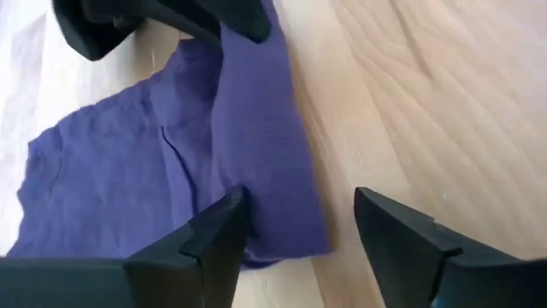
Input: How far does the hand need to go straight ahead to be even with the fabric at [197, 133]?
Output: Approximately 1.7 inches.
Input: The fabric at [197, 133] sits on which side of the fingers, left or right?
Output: Left.
